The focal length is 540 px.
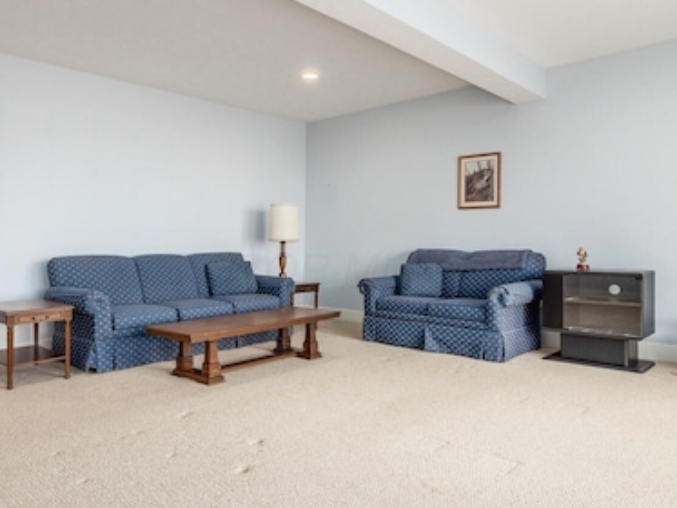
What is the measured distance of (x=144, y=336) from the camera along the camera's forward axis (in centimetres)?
417

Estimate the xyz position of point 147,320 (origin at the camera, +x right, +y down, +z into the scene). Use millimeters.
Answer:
(-1471, 511, 4116)

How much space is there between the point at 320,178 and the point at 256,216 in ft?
3.38

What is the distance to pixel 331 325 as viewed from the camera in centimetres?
635

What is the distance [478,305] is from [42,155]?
392 cm

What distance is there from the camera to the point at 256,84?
210 inches

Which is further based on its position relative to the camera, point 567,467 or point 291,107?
point 291,107

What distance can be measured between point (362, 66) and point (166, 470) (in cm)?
374

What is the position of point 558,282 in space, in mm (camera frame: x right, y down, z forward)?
(1794, 234, 4538)

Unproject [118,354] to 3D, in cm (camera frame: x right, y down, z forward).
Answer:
(-166, 76, 401)

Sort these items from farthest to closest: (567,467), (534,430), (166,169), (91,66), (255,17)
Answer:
(166,169), (91,66), (255,17), (534,430), (567,467)

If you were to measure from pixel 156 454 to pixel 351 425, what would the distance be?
1.00 metres

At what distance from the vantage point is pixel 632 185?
183 inches

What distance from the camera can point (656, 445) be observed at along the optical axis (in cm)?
262

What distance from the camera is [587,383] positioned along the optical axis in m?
3.77

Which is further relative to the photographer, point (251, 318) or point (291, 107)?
point (291, 107)

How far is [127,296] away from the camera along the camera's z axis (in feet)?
15.3

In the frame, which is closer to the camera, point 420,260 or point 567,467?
point 567,467

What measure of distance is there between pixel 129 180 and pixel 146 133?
52 centimetres

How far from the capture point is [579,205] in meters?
4.95

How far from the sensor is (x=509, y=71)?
14.7ft

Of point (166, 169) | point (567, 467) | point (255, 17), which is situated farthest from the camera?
point (166, 169)

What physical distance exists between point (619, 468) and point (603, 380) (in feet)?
5.45
